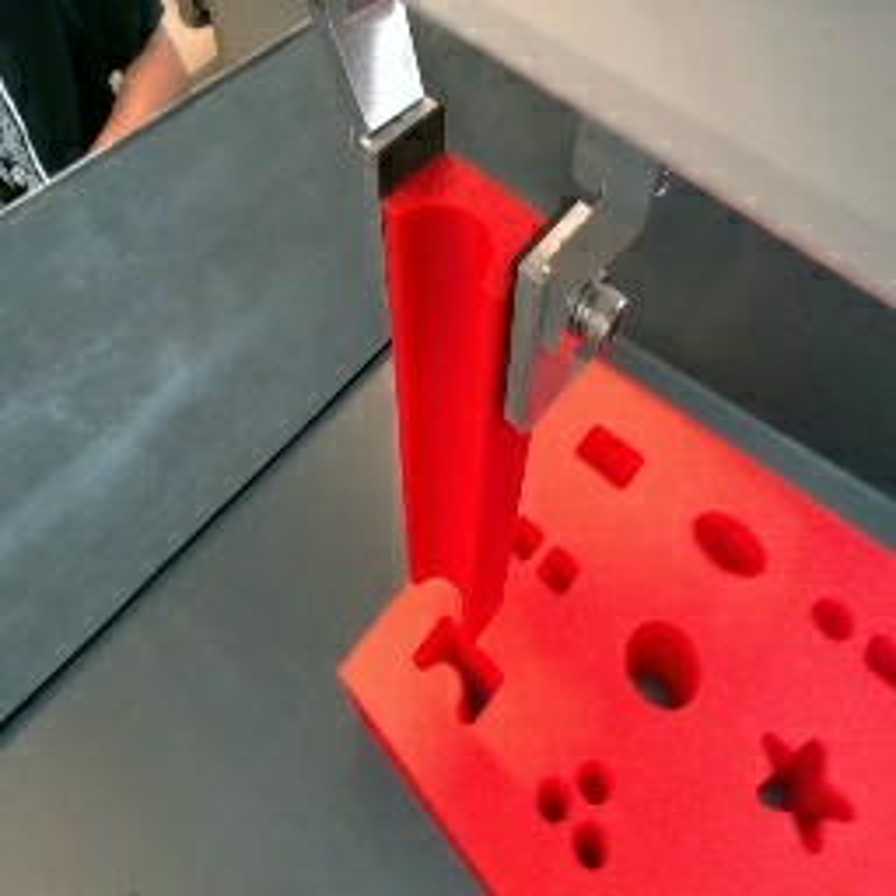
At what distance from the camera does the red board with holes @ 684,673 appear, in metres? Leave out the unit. 0.275
